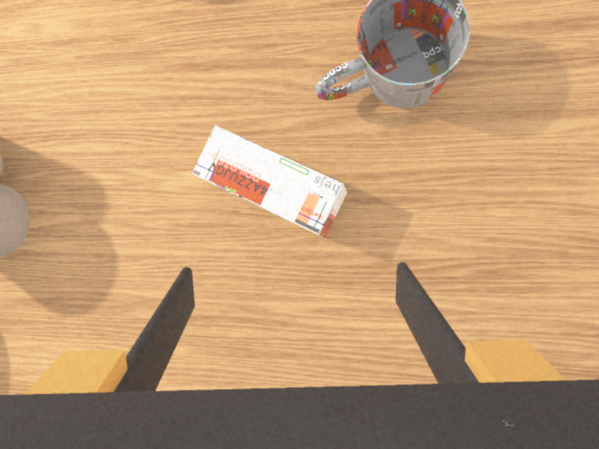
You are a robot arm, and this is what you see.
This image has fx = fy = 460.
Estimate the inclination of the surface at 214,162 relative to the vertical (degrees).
90

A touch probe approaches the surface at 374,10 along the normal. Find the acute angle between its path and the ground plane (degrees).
4

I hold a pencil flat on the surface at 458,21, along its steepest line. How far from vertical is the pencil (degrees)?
4

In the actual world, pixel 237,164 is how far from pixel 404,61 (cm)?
17.2

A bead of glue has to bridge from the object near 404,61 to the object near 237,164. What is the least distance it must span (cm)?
5.7

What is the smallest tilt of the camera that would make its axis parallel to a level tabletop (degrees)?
80

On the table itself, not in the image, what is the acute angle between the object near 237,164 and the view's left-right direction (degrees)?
26

